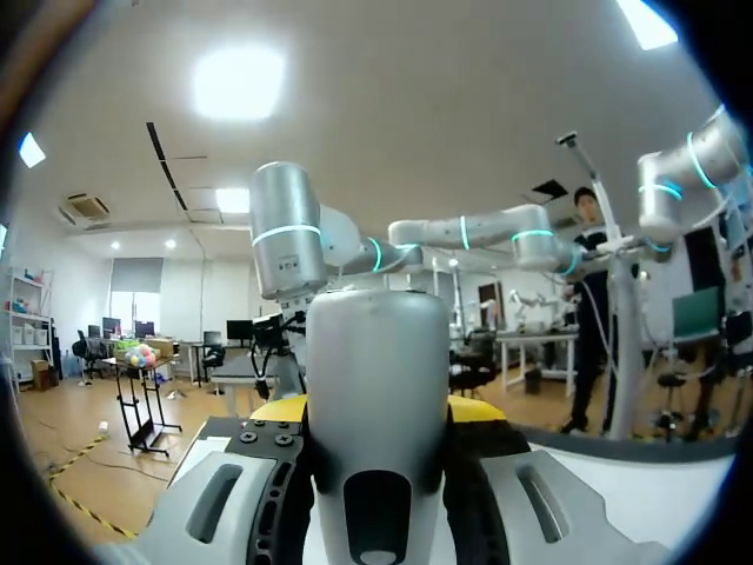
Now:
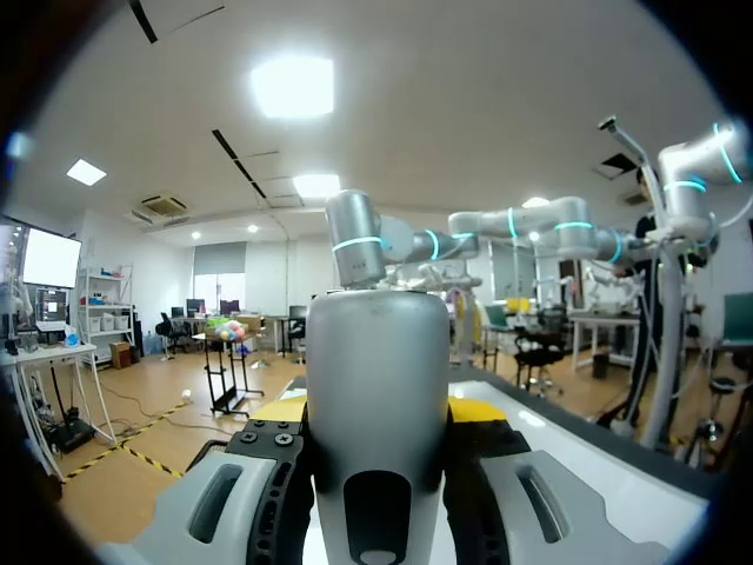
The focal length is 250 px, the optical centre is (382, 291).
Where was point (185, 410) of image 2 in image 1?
[103, 445]
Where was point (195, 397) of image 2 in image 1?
[112, 431]
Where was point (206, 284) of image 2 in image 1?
[122, 302]
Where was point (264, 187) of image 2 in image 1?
[186, 197]
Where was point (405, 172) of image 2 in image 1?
[330, 192]
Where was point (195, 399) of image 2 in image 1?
[112, 434]
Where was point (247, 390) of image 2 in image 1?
[164, 424]
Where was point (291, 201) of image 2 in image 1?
[211, 216]
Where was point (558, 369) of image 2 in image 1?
[489, 389]
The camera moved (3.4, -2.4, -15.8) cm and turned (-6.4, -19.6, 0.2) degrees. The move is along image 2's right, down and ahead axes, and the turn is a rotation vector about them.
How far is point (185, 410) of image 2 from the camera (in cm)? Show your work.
Same point in image 1: (103, 445)
Lens distortion: too large to triangulate
Depth: about 163.4 cm
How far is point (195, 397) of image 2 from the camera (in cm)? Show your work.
Same point in image 1: (112, 431)
Lens distortion: too large to triangulate
Depth: about 200.0 cm
